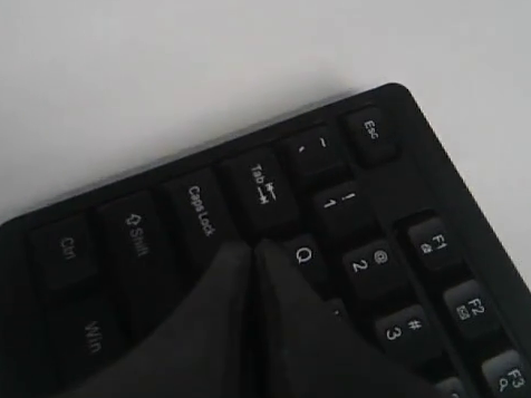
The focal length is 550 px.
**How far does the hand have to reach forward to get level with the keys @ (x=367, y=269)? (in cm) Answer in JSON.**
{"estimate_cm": 2.9}

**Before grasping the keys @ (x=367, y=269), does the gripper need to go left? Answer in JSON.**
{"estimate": false}

